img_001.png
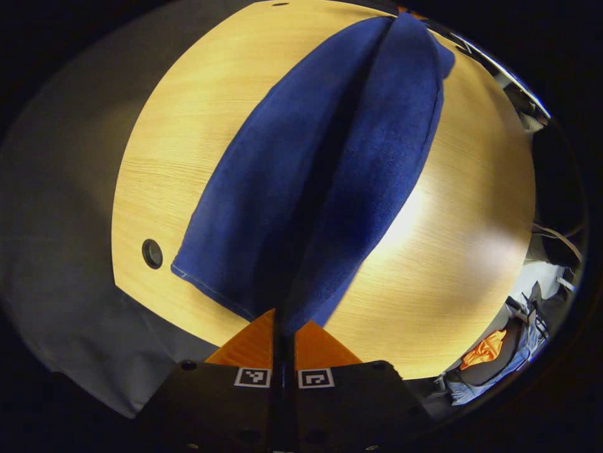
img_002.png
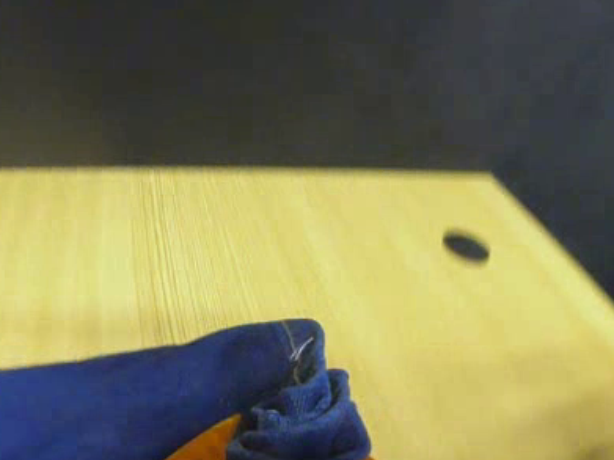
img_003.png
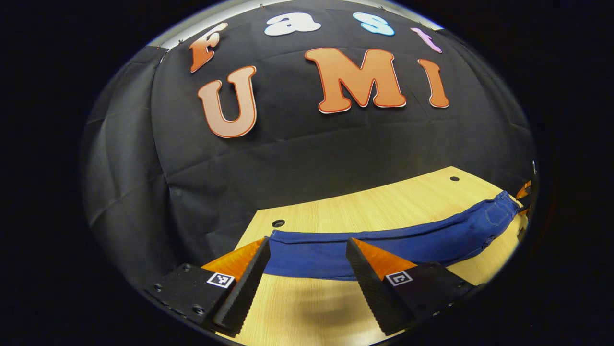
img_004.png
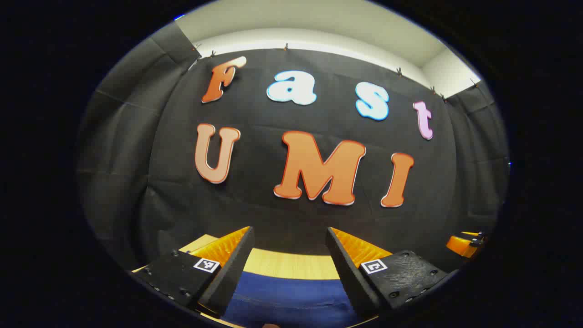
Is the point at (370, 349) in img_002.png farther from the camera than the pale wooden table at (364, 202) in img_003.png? No
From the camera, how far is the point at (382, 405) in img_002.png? Approximately 317 millimetres
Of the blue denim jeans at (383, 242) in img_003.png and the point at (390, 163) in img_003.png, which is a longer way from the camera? The point at (390, 163) in img_003.png
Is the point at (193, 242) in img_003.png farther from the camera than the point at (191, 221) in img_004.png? No
